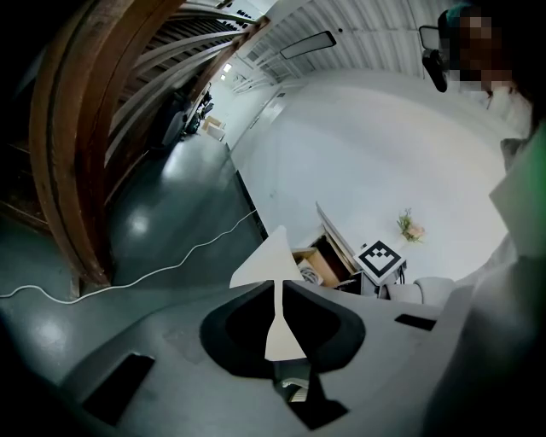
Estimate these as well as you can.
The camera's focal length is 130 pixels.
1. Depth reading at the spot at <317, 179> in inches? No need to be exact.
43 in.
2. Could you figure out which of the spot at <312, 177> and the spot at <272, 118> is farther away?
The spot at <272, 118>.
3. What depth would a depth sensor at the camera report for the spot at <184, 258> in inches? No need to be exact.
26 in.
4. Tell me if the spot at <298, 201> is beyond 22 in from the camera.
Yep.
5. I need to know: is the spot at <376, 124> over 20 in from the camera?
Yep.
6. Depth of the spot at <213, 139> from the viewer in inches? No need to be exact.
123 in.
